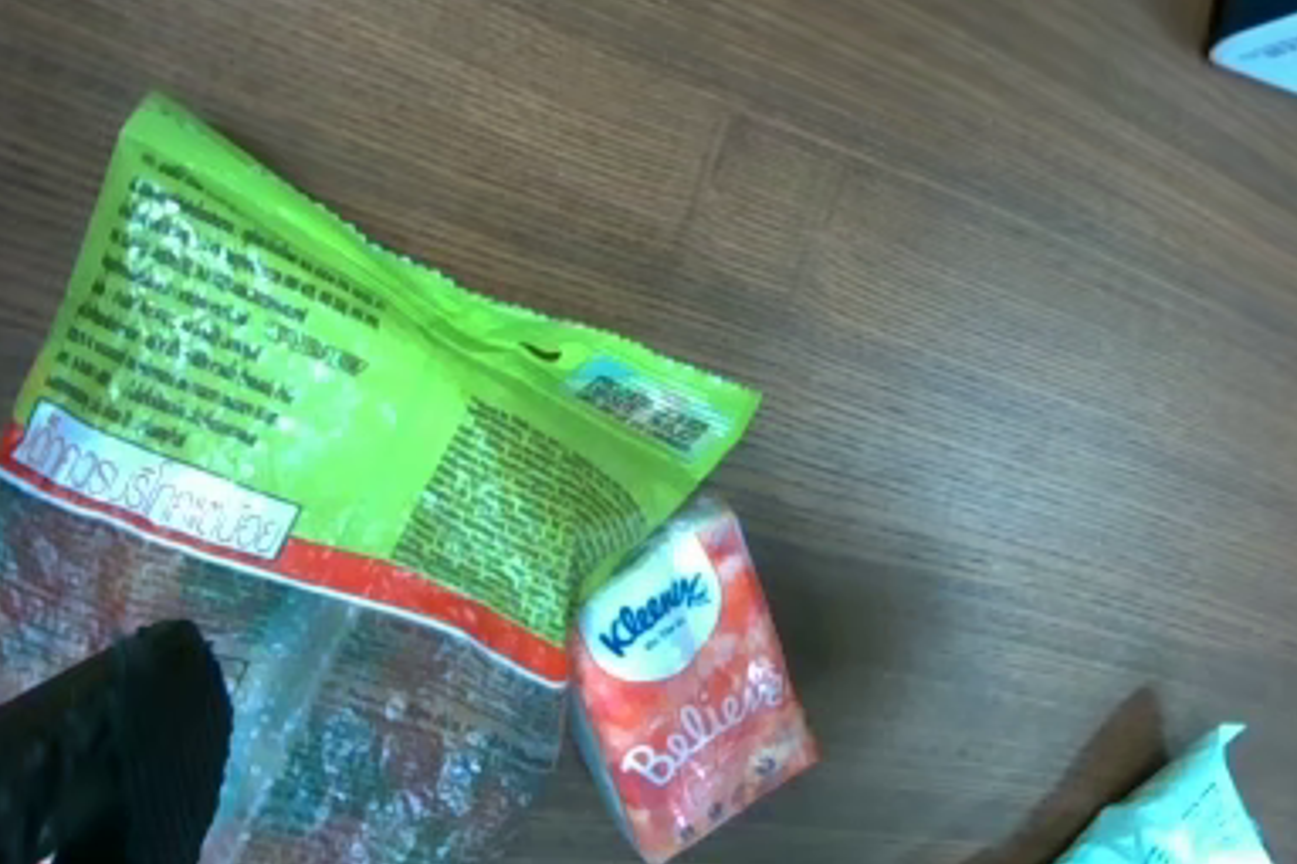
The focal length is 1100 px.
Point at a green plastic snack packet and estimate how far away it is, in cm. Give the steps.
Pixel: (336, 459)
Opposite edges: (1, 443), (559, 721)
Size in pixels = √((559 − 1)² + (721 − 443)²) = 623 px
Actual size ≈ 11.8 cm
Depth = focal length × actual size / size in pixels = 1100 × 11.8 / 623 = 20.8 cm
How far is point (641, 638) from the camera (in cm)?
25.2
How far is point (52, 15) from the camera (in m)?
0.21
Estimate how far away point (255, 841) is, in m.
0.22
